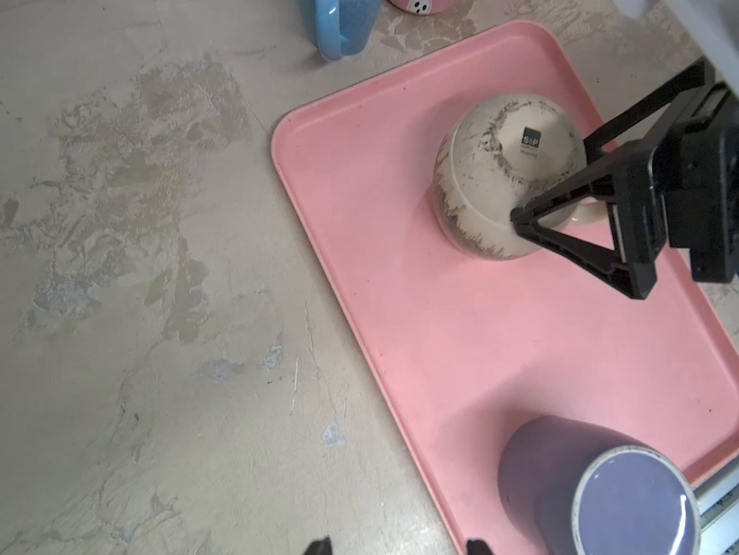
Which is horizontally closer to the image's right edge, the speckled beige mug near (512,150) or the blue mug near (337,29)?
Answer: the speckled beige mug
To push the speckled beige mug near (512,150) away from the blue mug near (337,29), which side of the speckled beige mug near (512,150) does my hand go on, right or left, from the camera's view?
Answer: left
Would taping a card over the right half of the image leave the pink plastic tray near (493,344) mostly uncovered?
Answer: no
